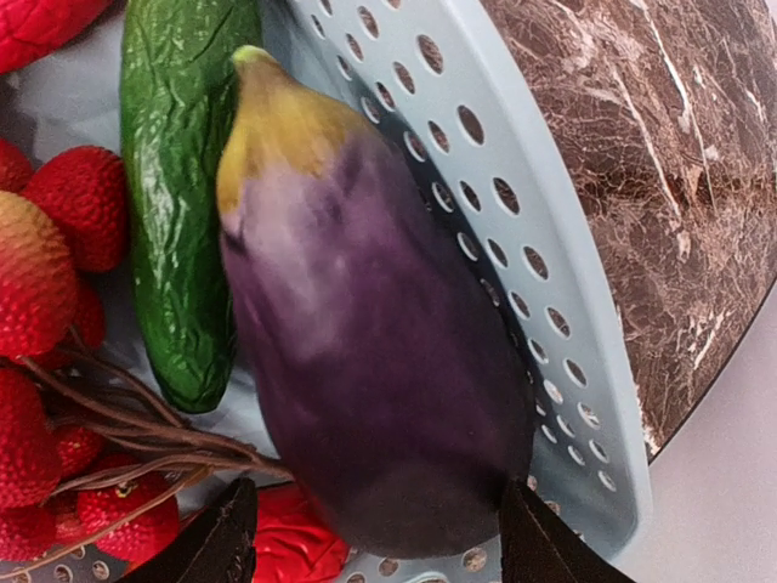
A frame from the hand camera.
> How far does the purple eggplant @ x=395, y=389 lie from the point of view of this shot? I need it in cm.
8.7
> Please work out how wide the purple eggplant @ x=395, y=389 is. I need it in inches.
2.2
